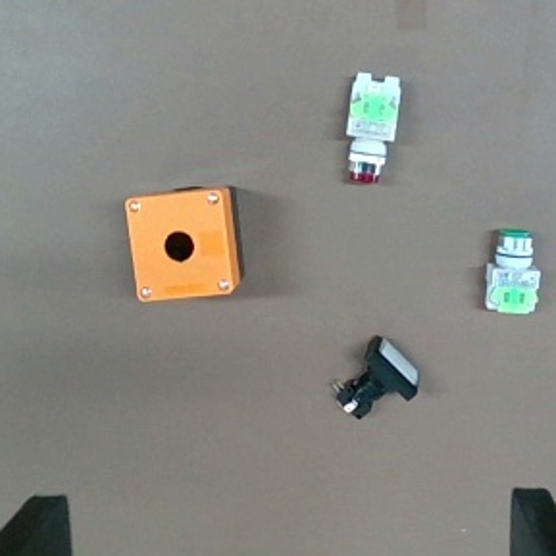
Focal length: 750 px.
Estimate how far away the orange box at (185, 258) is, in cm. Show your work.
Actual size ≈ 7.7 cm
Edge pixels: (179, 191), (189, 297)
Apparent size = √((189 − 179)² + (297 − 191)²) = 106 px
Distance from the camera = focal length × actual size ÷ apparent size = 750 × 7.7 ÷ 106 = 54.5 cm
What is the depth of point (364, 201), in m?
0.598
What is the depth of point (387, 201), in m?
0.597
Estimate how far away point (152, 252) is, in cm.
54.1
